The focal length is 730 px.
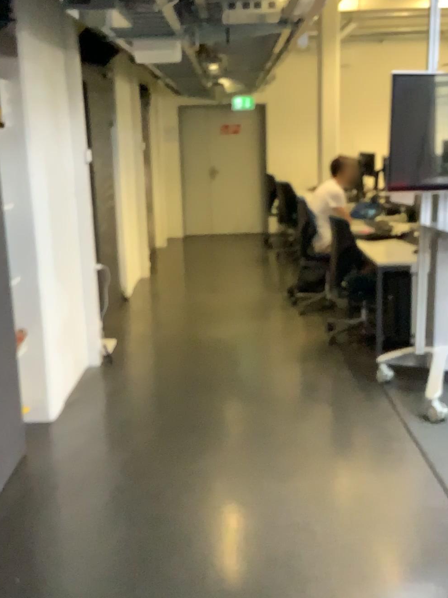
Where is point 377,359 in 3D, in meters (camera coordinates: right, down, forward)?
(1.00, 0.39, 4.77)

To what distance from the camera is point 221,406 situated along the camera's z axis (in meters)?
4.29

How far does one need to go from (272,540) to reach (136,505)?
644 mm

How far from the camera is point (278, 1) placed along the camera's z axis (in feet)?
9.88

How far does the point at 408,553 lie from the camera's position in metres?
2.79

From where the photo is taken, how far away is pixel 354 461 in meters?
3.55

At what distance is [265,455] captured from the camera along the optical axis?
3.65 m

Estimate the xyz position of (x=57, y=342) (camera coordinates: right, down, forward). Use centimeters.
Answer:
(-100, 26, 440)

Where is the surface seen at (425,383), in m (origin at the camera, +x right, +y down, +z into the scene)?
(1.19, 0.50, 4.32)

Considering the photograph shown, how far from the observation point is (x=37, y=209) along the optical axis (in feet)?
12.9

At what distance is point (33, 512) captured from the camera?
3169 mm

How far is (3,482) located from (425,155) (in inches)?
109

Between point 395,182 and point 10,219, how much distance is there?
6.84 ft

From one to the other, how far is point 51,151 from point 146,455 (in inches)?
70.5

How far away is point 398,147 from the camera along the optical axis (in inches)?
157

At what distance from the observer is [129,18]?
329cm

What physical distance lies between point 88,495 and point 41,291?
1253 mm
